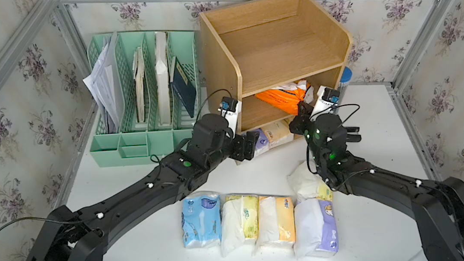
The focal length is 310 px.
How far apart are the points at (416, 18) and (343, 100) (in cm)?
36.1
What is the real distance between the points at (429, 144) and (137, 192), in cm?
101.6
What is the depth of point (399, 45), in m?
1.147
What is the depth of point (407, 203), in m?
0.511
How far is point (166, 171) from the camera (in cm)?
58.0
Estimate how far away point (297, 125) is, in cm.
79.5
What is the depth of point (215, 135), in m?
0.623
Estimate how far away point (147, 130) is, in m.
0.992
